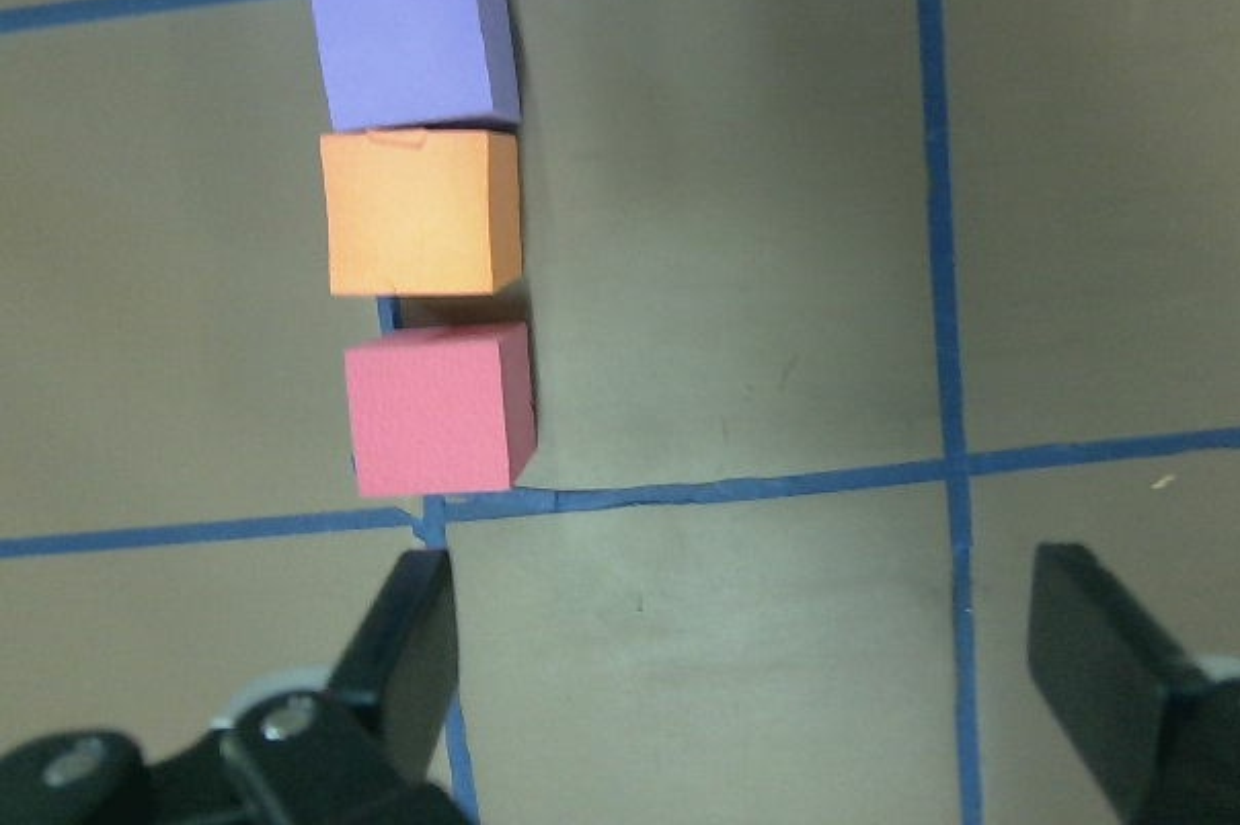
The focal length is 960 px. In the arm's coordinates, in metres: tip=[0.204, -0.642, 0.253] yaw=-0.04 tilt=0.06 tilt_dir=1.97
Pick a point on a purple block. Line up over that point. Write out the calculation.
Purple block: pixel (413, 19)
Going straight down, the gripper lands at: (729, 327)
Offset right in the image ≈ -0.109 m
Offset up in the image ≈ 0.120 m
Image right, in the arm's axes = (cos(yaw), sin(yaw)) = (cos(-0.04), sin(-0.04)) = (0.999, -0.040)
Image up, in the arm's axes = (-sin(yaw), cos(yaw)) = (0.040, 0.999)
Move = offset right × image right + offset up × image up = -0.109 × (0.999, -0.040) + 0.120 × (0.040, 0.999) = (-0.104, 0.124) m
New position = tip + move = (0.204, -0.642) + (-0.104, 0.124) = (0.100, -0.518) m
Distance to move = √((-0.104)² + 0.124²) = 0.162 m
Lined up before the move (within 0.02 m)? 0.162 ≥ 0.02, so no
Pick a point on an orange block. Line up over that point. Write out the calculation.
Orange block: pixel (421, 200)
Going straight down, the gripper lands at: (729, 327)
Offset right in the image ≈ -0.111 m
Offset up in the image ≈ 0.058 m
Image right, in the arm's axes = (cos(yaw), sin(yaw)) = (cos(-0.04), sin(-0.04)) = (0.999, -0.040)
Image up, in the arm's axes = (-sin(yaw), cos(yaw)) = (0.040, 0.999)
Move = offset right × image right + offset up × image up = -0.111 × (0.999, -0.040) + 0.058 × (0.040, 0.999) = (-0.109, 0.062) m
New position = tip + move = (0.204, -0.642) + (-0.109, 0.062) = (0.095, -0.580) m
Distance to move = √((-0.109)² + 0.062²) = 0.125 m
Lined up before the move (within 0.02 m)? 0.125 ≥ 0.02, so no
